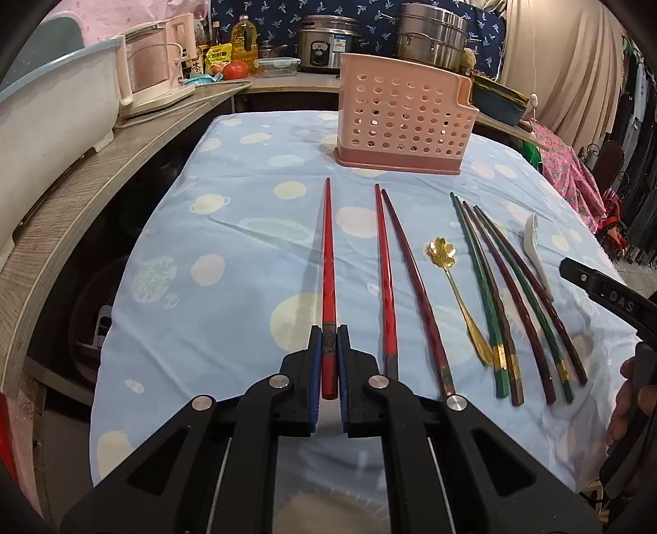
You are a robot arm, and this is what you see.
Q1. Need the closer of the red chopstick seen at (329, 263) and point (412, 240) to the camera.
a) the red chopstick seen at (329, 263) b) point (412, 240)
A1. a

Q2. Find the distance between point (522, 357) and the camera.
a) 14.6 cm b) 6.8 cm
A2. a

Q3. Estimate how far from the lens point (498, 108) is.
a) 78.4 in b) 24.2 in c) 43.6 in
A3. b

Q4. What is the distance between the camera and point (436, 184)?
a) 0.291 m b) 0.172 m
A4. a

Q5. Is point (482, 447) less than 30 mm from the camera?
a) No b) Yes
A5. a

